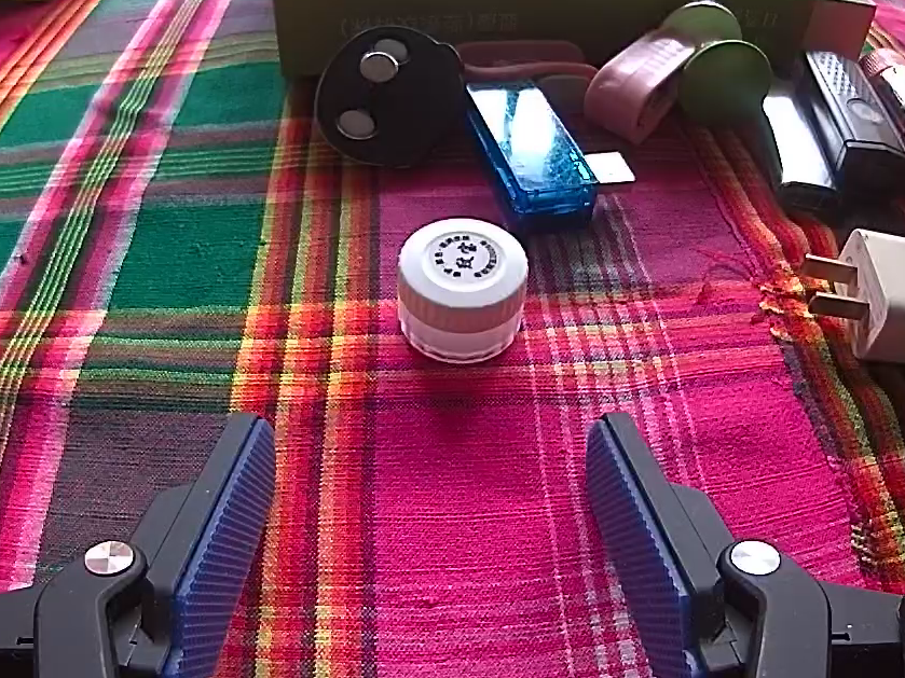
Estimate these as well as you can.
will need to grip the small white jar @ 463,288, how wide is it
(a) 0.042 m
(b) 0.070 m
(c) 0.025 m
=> c
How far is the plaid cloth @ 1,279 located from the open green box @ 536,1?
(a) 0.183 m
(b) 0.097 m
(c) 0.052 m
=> a
